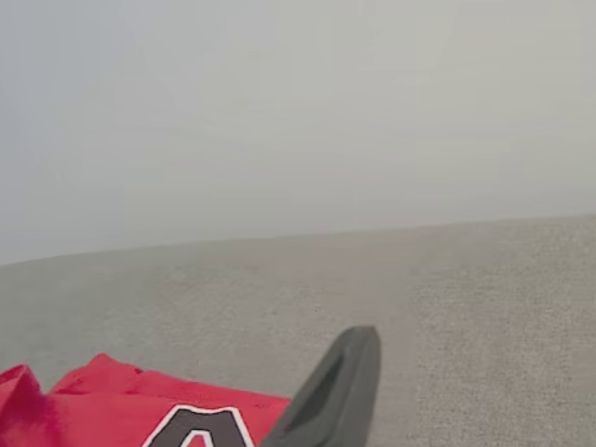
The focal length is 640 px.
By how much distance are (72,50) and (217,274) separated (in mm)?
367

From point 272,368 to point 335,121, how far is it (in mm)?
347

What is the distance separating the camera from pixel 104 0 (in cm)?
71.9

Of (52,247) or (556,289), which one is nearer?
(556,289)

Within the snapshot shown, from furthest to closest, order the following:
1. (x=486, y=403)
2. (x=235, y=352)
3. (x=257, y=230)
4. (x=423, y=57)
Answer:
(x=257, y=230) → (x=423, y=57) → (x=235, y=352) → (x=486, y=403)

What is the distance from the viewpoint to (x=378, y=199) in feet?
2.315

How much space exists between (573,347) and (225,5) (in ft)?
1.607

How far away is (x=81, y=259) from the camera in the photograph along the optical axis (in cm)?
70.9

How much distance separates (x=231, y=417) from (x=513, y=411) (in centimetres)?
13.0

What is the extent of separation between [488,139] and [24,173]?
590 mm

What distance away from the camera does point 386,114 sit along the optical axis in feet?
2.129

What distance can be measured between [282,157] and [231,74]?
0.098m

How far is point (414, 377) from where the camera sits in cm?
33.8

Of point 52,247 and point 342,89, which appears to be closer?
point 342,89

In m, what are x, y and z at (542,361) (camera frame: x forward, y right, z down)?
(0.311, 0.121, 0.072)

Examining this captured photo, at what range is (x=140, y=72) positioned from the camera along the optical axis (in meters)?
0.751

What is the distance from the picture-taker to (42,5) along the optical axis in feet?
2.476

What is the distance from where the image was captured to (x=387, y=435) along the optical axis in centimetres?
31.1

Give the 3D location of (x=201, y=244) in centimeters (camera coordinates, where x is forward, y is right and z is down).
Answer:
(61.6, -8.0, 1.9)

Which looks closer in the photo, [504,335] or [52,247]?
[504,335]

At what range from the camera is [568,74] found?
1.796ft

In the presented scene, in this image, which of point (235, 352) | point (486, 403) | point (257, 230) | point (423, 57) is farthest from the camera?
point (257, 230)

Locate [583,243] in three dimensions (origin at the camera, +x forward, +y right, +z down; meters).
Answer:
(0.393, 0.183, 0.013)
